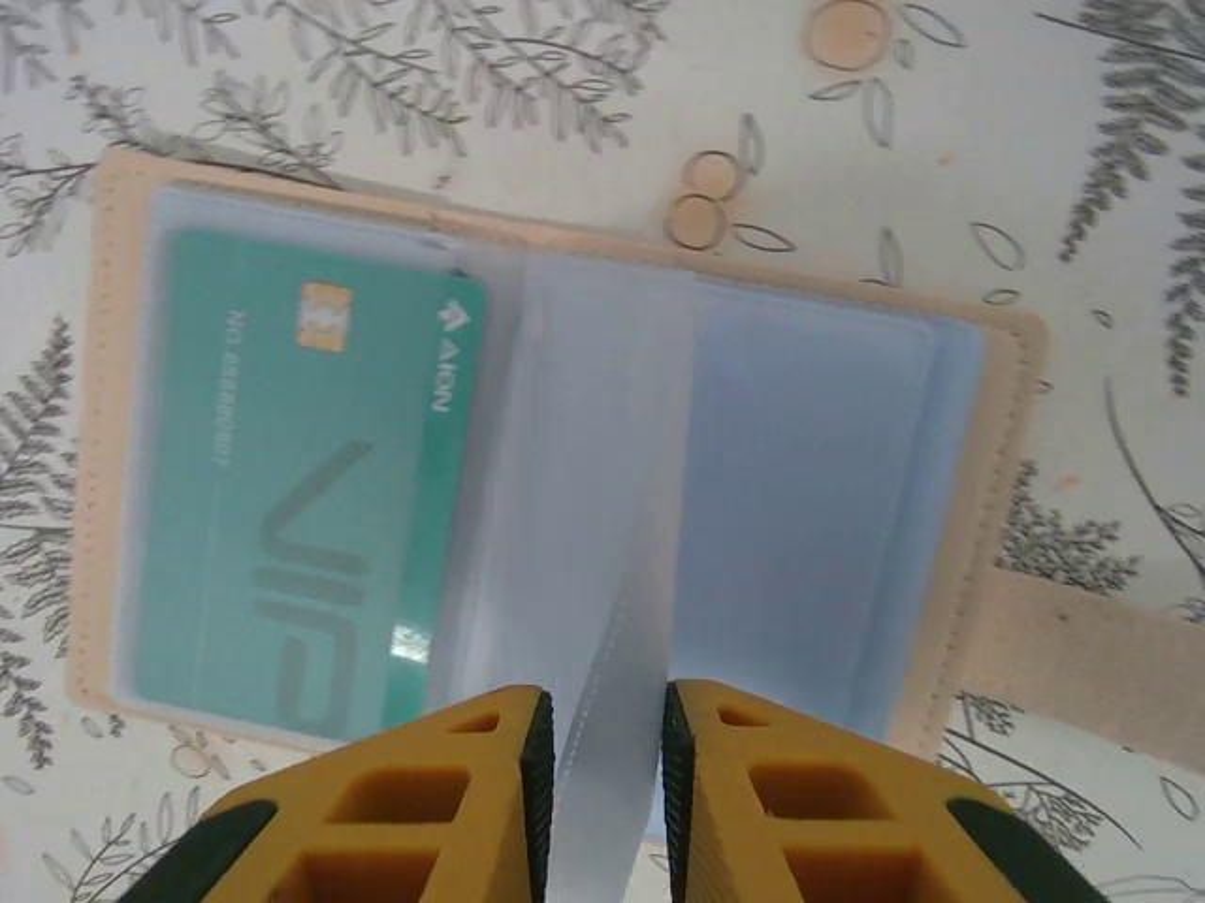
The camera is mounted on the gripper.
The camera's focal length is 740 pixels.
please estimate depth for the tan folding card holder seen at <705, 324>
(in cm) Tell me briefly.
It's roughly 12.5 centimetres from the lens.
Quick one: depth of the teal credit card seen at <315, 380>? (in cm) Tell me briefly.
Maybe 13.2 centimetres.
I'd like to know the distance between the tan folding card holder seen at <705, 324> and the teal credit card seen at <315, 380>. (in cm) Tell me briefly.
Around 7.0 centimetres.
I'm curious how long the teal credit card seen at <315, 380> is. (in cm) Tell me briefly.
Roughly 9.1 centimetres.
